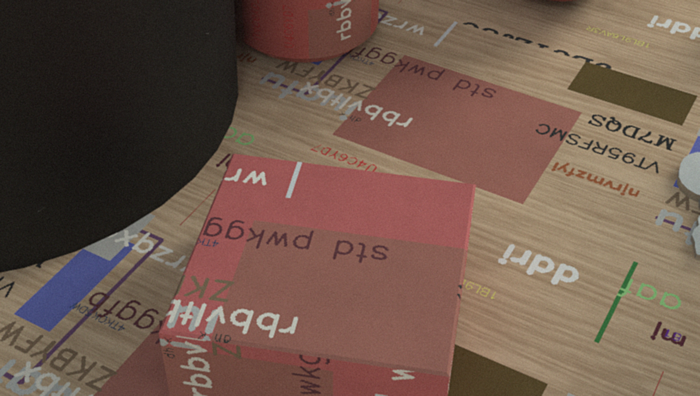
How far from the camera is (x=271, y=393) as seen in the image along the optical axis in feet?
0.930

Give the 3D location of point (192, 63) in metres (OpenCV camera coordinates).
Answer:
(-0.051, -0.044, 0.336)

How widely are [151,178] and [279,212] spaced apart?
0.057 meters

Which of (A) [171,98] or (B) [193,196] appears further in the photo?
(B) [193,196]

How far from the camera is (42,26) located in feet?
0.917

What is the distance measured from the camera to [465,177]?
1.200 ft

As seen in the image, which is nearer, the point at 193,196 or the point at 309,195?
the point at 309,195

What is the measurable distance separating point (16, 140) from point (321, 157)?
11.4cm

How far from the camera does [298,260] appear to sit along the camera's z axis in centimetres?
29.3

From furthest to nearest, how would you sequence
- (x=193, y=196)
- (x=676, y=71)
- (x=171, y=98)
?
1. (x=676, y=71)
2. (x=193, y=196)
3. (x=171, y=98)

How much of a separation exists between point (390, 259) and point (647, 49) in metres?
0.190

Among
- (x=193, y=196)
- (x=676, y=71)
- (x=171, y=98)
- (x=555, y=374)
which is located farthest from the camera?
(x=676, y=71)

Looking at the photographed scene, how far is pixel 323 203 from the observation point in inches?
12.24

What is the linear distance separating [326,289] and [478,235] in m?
0.078

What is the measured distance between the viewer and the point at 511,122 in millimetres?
389

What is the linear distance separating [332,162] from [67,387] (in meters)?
0.125

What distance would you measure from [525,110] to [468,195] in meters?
0.093

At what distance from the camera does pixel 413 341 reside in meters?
0.272

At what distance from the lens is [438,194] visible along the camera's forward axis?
0.314 meters

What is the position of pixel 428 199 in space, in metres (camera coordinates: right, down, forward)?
(0.024, 0.000, 0.313)

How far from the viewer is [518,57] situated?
1.379ft

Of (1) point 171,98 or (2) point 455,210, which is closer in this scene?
(2) point 455,210

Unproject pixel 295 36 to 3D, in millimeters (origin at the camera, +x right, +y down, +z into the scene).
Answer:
(-21, -63, 401)
